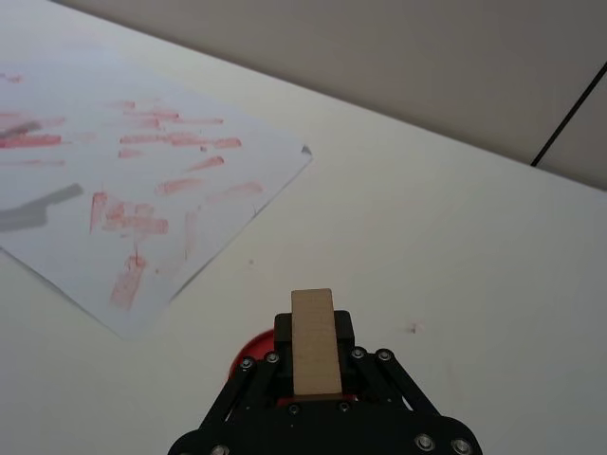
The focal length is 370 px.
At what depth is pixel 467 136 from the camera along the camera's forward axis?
1.247 feet

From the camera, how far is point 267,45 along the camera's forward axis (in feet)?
1.289

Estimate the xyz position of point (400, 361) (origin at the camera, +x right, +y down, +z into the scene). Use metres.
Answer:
(0.055, 0.077, 0.214)

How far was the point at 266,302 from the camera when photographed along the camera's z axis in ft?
0.748

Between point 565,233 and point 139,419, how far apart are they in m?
0.334

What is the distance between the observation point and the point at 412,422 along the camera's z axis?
10.3 centimetres

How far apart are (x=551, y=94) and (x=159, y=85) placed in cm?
36.3

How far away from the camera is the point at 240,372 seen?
13.9 cm

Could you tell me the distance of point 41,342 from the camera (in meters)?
0.196

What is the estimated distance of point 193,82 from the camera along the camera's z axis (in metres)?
0.374

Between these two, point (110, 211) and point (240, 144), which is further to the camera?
point (240, 144)

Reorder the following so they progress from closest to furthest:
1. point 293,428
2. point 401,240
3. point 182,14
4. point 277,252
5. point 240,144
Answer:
point 293,428 → point 277,252 → point 401,240 → point 240,144 → point 182,14

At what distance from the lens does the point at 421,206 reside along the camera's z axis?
0.303 metres

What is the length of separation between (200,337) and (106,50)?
1.128ft

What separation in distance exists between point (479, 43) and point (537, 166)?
138 millimetres

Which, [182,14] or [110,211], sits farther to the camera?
[182,14]

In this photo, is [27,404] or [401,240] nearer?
[27,404]

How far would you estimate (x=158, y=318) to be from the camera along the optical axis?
0.699ft

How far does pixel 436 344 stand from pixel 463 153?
208mm

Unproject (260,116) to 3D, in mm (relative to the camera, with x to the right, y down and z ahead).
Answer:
(-43, -105, 351)

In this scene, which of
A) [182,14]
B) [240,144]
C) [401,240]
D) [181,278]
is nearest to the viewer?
[181,278]

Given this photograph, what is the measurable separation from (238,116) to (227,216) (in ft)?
0.409

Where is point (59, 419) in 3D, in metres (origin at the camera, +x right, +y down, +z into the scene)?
(-0.116, 0.091, 0.174)
